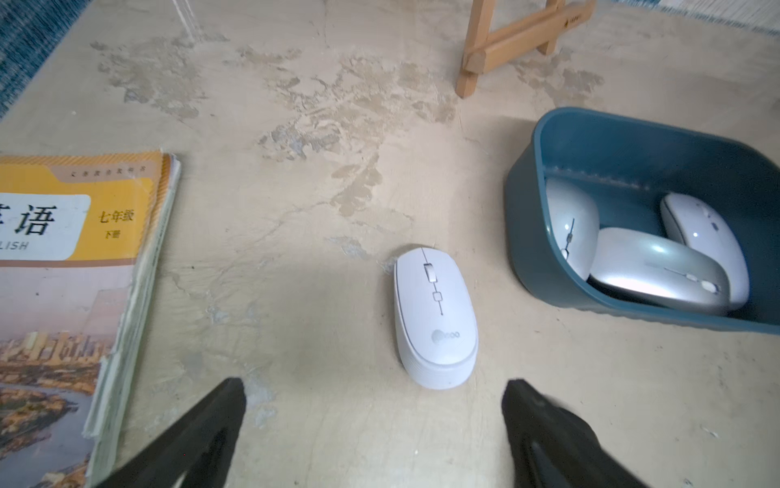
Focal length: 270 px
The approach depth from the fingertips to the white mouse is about 8 centimetres.
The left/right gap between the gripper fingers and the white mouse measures 4 centimetres right.
